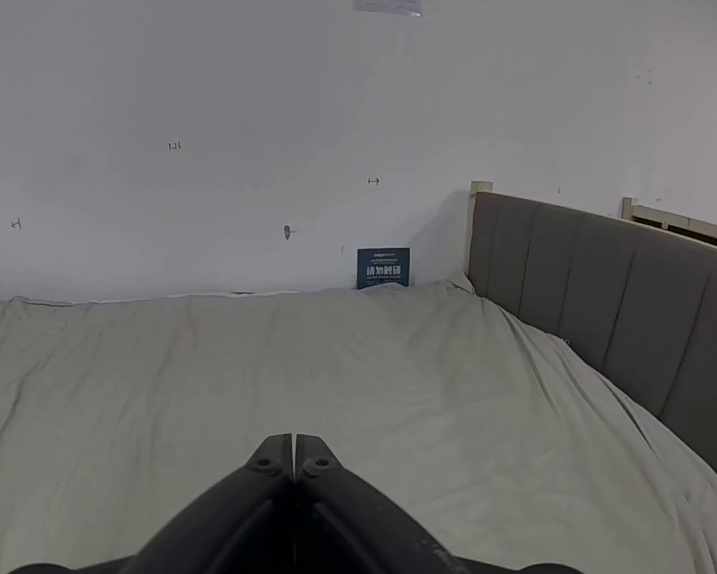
[INFO] the point at (164, 178) z distance from camera: 99 cm
[INFO] depth reading for the point at (144, 123): 92 cm
[INFO] distance camera to the point at (556, 140): 122 cm
[INFO] viewer distance to the point at (317, 136): 106 cm
[INFO] farther object (the point at (159, 257) | the point at (112, 403)): the point at (159, 257)
[INFO] the point at (42, 42) depth estimate: 73 cm
